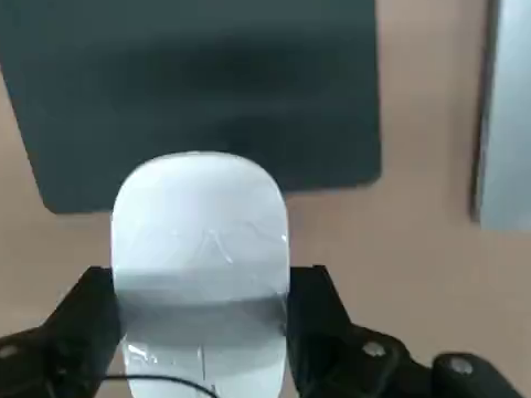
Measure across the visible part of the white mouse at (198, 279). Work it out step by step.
True size ≈ 5.3 cm
Opposite edges: (114, 279), (288, 279)
Size in pixels = 288 - 114 = 174 px
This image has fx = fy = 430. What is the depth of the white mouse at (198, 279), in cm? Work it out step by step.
Depth = focal length × true size / size in pixels = 430 × 5.3 / 174 = 13.1 cm
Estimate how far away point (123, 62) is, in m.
0.23
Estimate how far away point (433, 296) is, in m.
0.27
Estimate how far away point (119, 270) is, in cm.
13.0
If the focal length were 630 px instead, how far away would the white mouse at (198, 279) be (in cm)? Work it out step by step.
Depth = focal length × true size / size in pixels = 630 × 5.3 / 174 = 19.2 cm
